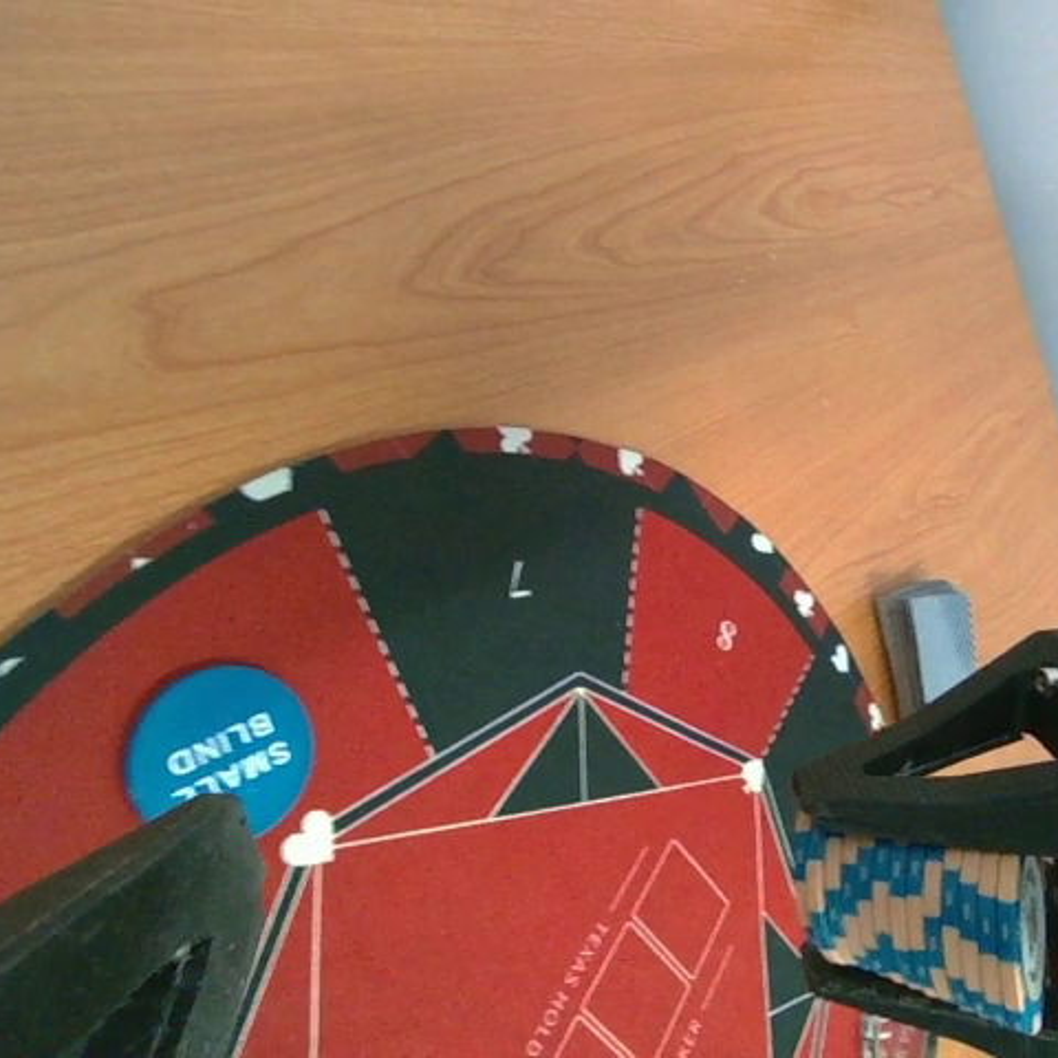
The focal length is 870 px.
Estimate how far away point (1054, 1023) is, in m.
0.174
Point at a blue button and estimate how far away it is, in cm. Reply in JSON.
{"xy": [228, 728], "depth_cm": 23.6}
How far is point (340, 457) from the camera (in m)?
0.275
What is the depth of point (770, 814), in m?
0.396
